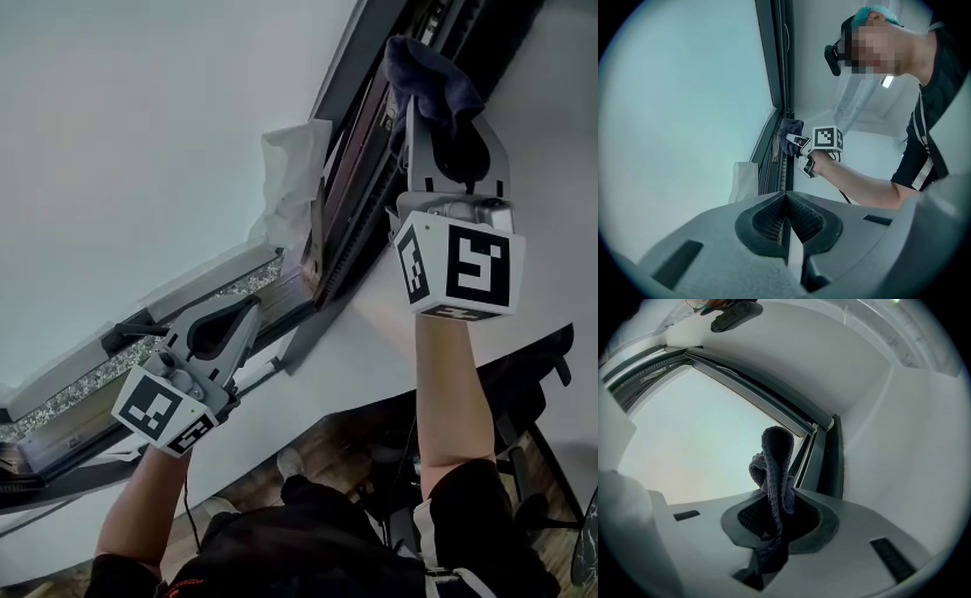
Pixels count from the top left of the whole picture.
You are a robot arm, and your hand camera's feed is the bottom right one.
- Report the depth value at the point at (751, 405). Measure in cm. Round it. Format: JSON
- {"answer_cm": 30}
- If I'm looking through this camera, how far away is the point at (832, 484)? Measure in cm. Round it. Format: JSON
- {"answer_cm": 12}
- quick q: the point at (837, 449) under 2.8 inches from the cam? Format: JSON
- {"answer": false}
